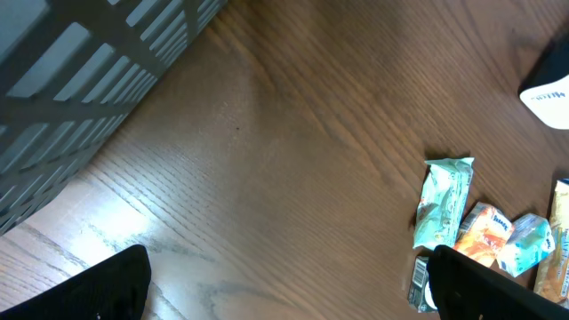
Input: Determine if the teal packet @ column 442, row 200 is positioned left of the end effector. (Y/N)
Output: N
